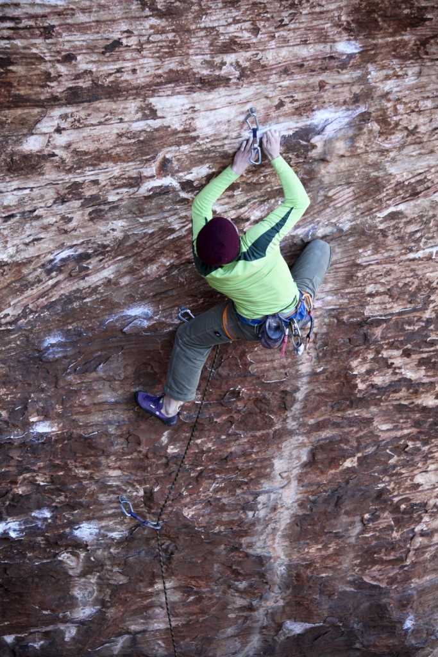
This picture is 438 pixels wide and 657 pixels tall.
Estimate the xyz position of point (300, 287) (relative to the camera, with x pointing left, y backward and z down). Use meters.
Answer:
(-0.71, -4.98, -0.36)

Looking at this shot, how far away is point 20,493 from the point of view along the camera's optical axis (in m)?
5.91

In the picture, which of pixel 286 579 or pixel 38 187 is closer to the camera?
pixel 38 187

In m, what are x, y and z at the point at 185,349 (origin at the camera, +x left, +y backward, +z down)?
(0.30, -5.19, 0.19)

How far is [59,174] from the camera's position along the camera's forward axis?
4.73 meters

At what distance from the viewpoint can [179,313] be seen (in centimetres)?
544

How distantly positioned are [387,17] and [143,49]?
79.7 inches

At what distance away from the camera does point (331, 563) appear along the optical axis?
691 cm

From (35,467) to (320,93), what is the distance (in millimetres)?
4506

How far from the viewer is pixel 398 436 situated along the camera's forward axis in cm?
638

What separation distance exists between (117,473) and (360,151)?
403cm

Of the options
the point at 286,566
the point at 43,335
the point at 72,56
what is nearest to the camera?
the point at 72,56

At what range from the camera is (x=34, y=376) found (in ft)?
18.1

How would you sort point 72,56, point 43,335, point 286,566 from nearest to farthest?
point 72,56, point 43,335, point 286,566

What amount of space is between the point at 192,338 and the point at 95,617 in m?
3.83

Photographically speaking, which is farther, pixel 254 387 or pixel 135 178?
pixel 254 387

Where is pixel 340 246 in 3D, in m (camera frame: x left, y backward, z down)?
(-1.15, -5.37, -0.77)

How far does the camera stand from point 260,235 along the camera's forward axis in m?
4.16

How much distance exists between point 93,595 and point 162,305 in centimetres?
358

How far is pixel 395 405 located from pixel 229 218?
2.82 meters

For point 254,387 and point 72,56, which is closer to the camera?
point 72,56

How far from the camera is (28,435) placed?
570 cm

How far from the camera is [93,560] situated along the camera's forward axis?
6.36 metres
